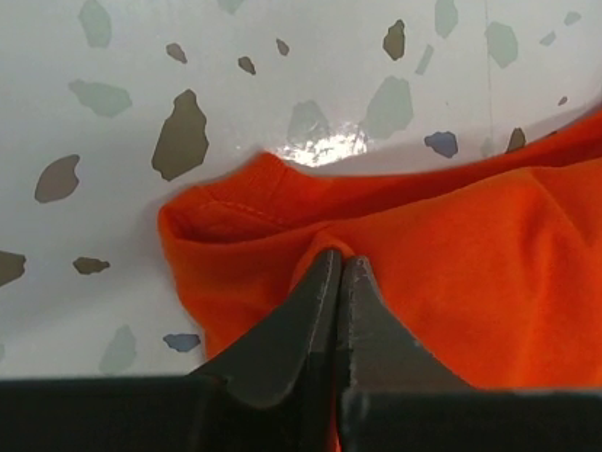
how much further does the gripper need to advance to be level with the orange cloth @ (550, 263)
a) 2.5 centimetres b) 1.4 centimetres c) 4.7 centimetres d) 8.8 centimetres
a
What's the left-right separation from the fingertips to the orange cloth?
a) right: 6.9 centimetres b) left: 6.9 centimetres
a
